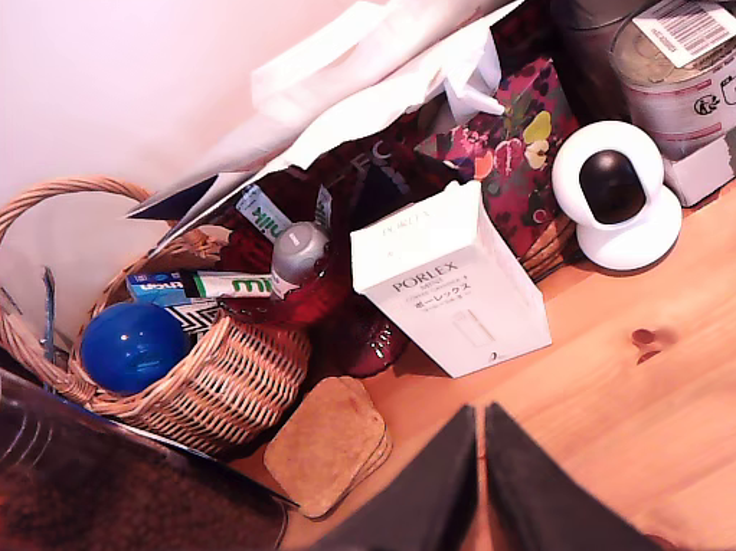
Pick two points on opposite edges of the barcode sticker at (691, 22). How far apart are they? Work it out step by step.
Physical size ≈ 5.3 cm
Edge pixels: (656, 47), (716, 5)
Size in the image = √((716 - 656)² + (47 - 5)²) = 73 px
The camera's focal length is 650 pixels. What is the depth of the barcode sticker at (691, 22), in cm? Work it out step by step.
Depth = focal length · physical size / size in the image = 650 · 5.3 / 73 = 47.2 cm
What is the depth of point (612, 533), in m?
0.082
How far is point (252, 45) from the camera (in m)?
0.563
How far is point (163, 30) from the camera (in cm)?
53.1
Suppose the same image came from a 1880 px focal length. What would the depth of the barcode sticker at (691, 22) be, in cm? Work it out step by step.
Depth = focal length · physical size / size in the image = 1880 · 5.3 / 73 = 136.5 cm
